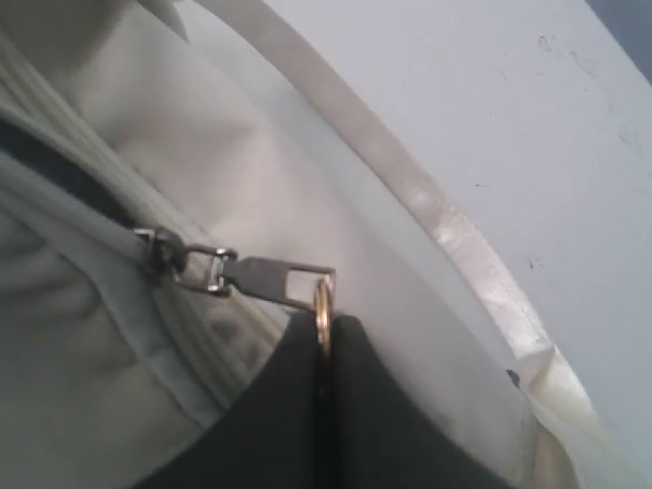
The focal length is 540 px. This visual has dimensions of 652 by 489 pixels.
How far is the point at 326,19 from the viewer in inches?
10.13

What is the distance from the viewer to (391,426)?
78 mm

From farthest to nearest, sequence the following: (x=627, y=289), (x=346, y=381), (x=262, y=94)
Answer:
(x=627, y=289)
(x=262, y=94)
(x=346, y=381)

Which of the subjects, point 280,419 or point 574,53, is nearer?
point 280,419

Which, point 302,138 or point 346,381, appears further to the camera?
point 302,138

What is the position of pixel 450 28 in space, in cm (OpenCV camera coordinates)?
(6.4, -11.2, 27.6)

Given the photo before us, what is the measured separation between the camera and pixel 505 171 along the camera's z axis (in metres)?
0.276

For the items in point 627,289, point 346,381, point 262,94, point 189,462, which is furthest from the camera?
point 627,289

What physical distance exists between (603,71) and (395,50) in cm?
12.5

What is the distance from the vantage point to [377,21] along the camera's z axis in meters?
0.265

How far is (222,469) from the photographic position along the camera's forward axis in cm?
6.5

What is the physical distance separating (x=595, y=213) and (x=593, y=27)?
0.107 meters

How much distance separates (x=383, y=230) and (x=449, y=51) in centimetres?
10.1

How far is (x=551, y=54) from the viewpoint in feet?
0.956

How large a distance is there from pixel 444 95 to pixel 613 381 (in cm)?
16.9

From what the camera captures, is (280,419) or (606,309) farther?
(606,309)

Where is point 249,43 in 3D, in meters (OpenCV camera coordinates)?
(-0.035, -0.092, 0.244)

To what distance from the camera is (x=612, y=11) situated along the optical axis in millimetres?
303

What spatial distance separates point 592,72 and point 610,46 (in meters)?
0.022

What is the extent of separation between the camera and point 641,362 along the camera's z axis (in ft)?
0.943

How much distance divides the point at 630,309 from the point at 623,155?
0.273 ft

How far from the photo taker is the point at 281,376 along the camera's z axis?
9.0 cm

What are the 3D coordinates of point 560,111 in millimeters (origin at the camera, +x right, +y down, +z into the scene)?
(126, -72, 289)
